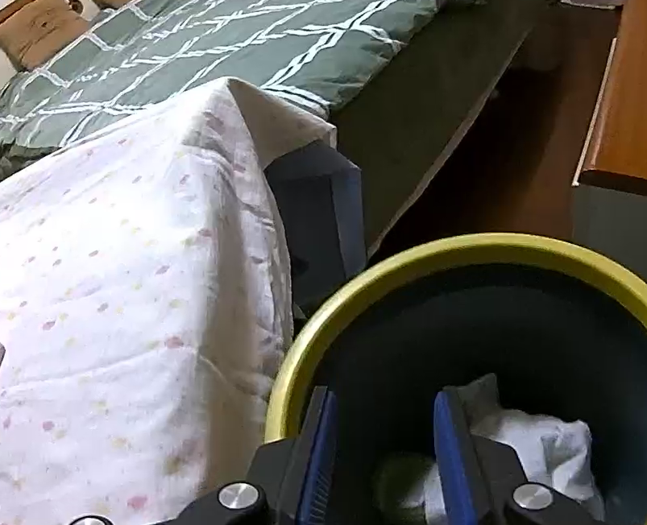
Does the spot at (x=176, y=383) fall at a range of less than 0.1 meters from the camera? No
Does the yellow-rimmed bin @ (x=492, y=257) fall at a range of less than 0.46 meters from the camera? Yes
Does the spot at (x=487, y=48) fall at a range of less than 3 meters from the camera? Yes
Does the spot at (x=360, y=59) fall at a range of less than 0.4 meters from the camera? No
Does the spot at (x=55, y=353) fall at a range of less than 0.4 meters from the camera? Yes
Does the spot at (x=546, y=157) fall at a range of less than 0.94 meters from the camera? No
